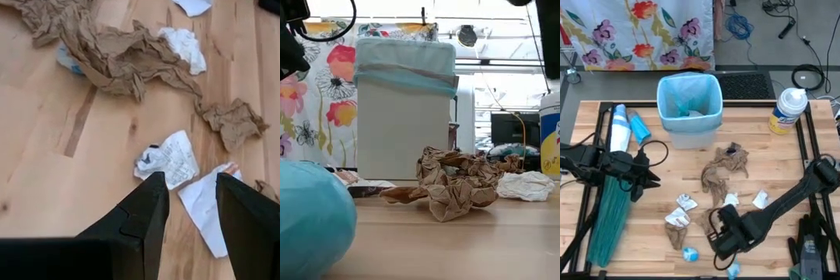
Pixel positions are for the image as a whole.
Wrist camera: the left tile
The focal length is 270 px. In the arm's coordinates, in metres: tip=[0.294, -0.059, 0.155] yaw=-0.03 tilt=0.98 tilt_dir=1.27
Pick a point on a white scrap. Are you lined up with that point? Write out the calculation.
White scrap: pixel (170, 157)
Where the gripper would land if it went straight down: (112, 253)
Gap right in the image ≈ 0.046 m
Gap up in the image ≈ 0.095 m
Image right, in the arm's axes = (cos(yaw), sin(yaw)) = (cos(-0.03), sin(-0.03)) = (1.000, -0.030)
Image up, in the arm's axes = (-sin(yaw), cos(yaw)) = (0.030, 1.000)
Move = gap right × image right + gap up × image up = 0.046 × (1.000, -0.030) + 0.095 × (0.030, 1.000) = (0.049, 0.094) m
New position = tip + move = (0.294, -0.059) + (0.049, 0.094) = (0.343, 0.035) m
Distance to move = √(0.049² + 0.094²) = 0.106 m
Lined up (within 0.02 m)? 0.106 ≥ 0.02, so no
